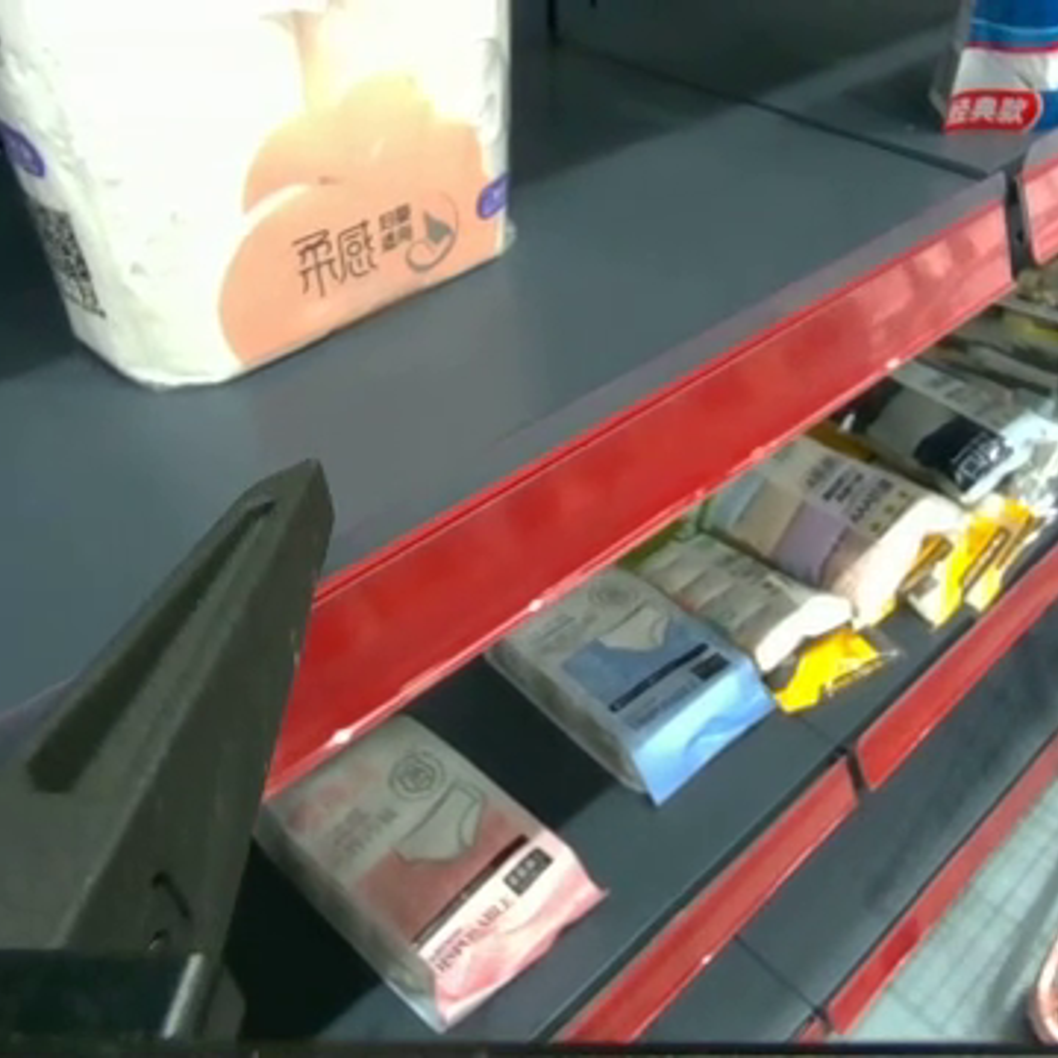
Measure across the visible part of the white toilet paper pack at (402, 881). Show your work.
Physical size: about 13.1 cm
Edge pixels: (345, 937), (500, 789)
Apparent size = sqrt((500 - 345)^2 + (937 - 789)^2) = 214 px
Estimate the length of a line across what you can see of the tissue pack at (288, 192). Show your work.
Physical size: about 15.0 cm
Edge pixels: (24, 192), (504, 192)
Apparent size = 504 - 24 = 480 px
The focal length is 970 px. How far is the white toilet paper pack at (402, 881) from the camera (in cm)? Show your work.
Distance from the camera = focal length * physical size / apparent size = 970 * 13.1 / 214 = 59.4 cm
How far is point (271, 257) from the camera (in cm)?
29.7
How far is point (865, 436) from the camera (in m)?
0.852
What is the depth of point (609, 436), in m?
0.303
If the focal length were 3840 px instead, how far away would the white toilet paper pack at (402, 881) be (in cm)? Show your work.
Distance from the camera = focal length * physical size / apparent size = 3840 * 13.1 / 214 = 235.1 cm
